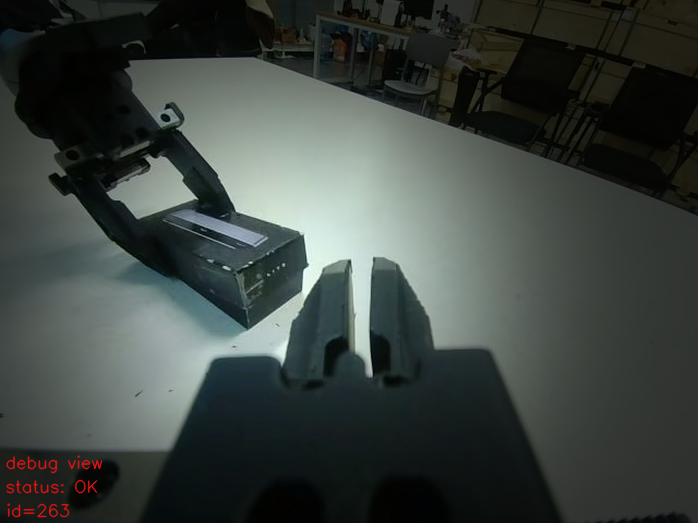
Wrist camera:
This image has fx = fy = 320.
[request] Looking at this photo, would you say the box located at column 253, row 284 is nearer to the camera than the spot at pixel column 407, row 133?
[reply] Yes.
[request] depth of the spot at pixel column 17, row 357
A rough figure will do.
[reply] 16 cm.
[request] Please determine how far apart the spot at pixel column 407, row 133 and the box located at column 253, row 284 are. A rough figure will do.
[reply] 44 cm.
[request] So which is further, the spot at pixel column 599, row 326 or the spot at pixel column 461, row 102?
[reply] The spot at pixel column 461, row 102.
